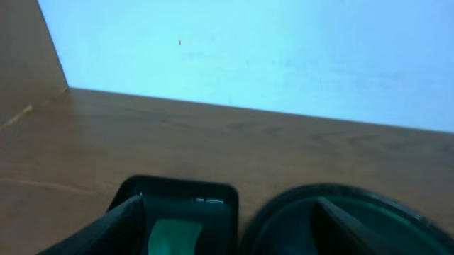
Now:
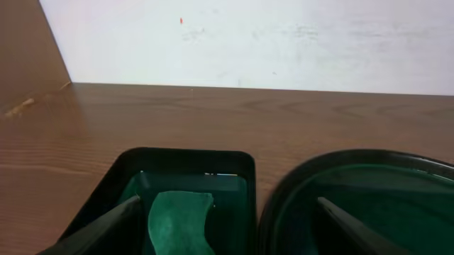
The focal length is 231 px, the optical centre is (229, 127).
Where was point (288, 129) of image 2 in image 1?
[270, 155]
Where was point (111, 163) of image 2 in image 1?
[112, 183]
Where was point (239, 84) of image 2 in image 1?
[229, 103]
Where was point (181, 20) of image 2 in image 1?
[179, 42]
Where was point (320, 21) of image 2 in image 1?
[307, 56]
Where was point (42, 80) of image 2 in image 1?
[40, 87]
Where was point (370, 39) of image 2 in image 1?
[349, 75]
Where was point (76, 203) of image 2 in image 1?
[84, 223]
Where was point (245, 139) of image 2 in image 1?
[231, 164]
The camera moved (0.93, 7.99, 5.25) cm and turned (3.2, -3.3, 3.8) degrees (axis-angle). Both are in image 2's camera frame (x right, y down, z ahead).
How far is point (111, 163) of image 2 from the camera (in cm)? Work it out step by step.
Same point in image 1: (112, 183)
Lens distortion: small
Corrected for the turn = (112, 183) rotated by (-3.2, 3.3, -3.8) degrees = (131, 202)
Shift in y = 202 − 163 = 39 px
Pixels from centre = 202 − 127 = 75 px
Depth = (focal length × move down − pixels from centre × move ahead) ÷ shift = (231 × 7.99 − 75 × 5.25) ÷ 39 = (1845.69 − 393.75) ÷ 39 = 1451.94 ÷ 39 = 37.2 cm
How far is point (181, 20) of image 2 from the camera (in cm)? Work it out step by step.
Same point in image 1: (179, 42)
Lens distortion: small
Corrected for the turn = (179, 42) rotated by (-3.2, 3.3, -3.8) degrees = (189, 60)
Shift in y = 60 − 20 = 40 px
Pixels from centre = 60 − 127 = -67 px
Depth = (focal length × move down − pixels from centre × move ahead) ÷ shift = (231 × 7.99 − (-67) × 5.25) ÷ 40 = (1845.69 − (-351.75)) ÷ 40 = 2197.44 ÷ 40 = 54.9 cm
